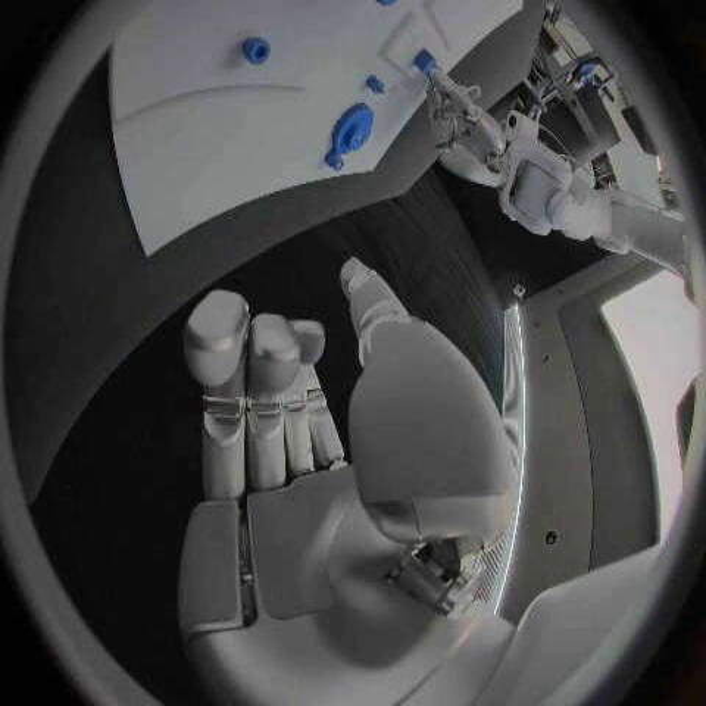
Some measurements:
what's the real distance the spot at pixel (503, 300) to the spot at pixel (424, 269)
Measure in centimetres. 202.6cm.
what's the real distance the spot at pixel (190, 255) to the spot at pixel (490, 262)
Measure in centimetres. 308.4cm.
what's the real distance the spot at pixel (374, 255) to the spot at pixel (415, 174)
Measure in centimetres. 46.0cm.
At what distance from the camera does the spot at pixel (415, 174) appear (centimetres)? 55.4cm.
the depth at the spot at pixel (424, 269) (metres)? 1.253m.
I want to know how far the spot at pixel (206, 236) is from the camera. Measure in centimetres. 17.2cm.
